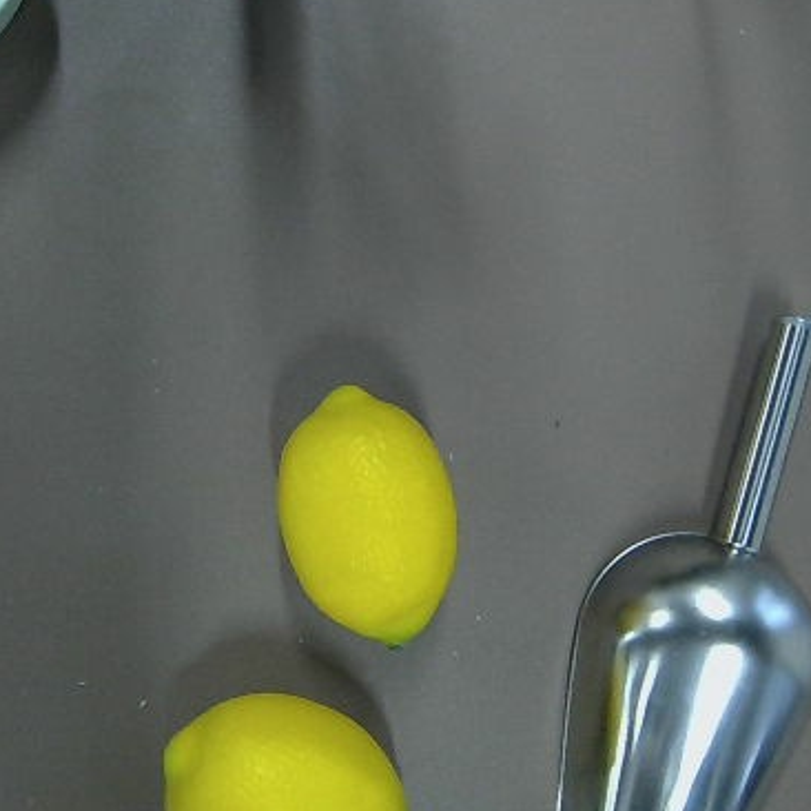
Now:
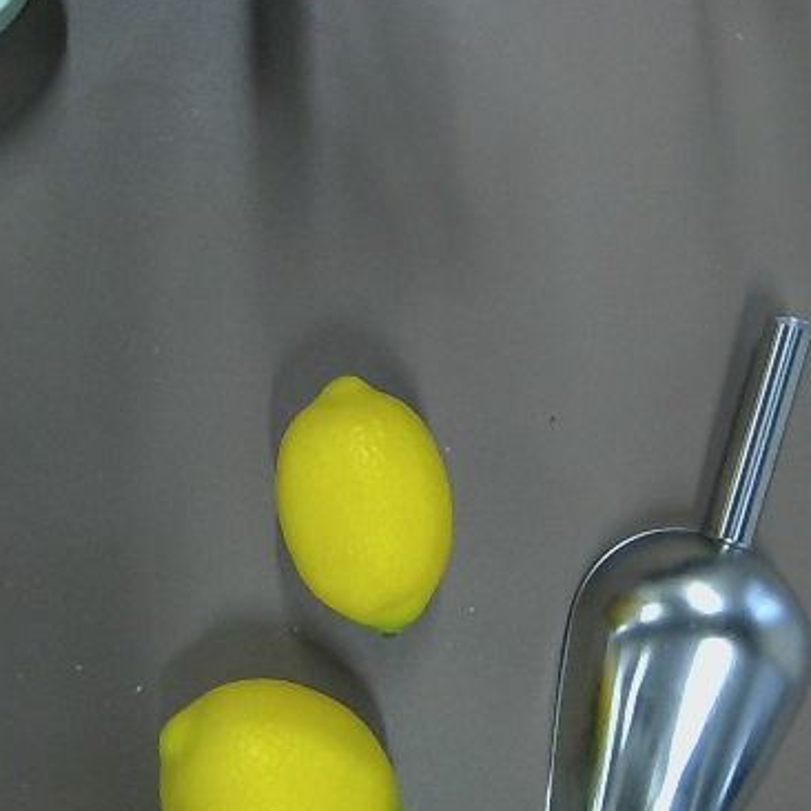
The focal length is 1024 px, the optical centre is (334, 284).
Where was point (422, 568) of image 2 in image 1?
[426, 580]
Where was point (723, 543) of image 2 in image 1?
[732, 548]
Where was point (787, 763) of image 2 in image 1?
[800, 768]
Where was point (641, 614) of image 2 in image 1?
[649, 621]
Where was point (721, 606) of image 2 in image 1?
[730, 611]
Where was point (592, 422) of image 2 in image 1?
[597, 426]
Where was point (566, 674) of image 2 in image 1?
[574, 682]
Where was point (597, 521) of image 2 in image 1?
[603, 527]
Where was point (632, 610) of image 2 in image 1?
[640, 617]
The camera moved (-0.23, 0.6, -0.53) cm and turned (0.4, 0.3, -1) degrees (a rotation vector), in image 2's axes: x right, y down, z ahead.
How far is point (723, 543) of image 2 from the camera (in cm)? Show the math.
Match in image 1: (732, 548)
Lens distortion: small
Corrected for the turn = (732, 548) rotated by (-0.4, -0.3, 1) degrees = (722, 562)
Parallax in y = 562 − 543 = 19 px
Pixels from centre = 562 − 284 = 278 px
Depth = (focal length × move down − pixels from centre × move ahead) ÷ parallax = (1024 × 0.6 − 278 × (-0.53)) ÷ 19 = (614.4 − (-147.34)) ÷ 19 = 761.74 ÷ 19 = 40.1 cm
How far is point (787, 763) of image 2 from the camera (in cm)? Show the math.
Match in image 1: (800, 768)
Lens distortion: small
Corrected for the turn = (800, 768) rotated by (-0.4, -0.3, 1) degrees = (787, 784)
Parallax in y = 784 − 763 = 21 px
Pixels from centre = 784 − 284 = 500 px
Depth = (focal length × move down − pixels from centre × move ahead) ÷ parallax = (1024 × 0.6 − 500 × (-0.53)) ÷ 21 = (614.4 − (-265)) ÷ 21 = 879.4 ÷ 21 = 41.9 cm
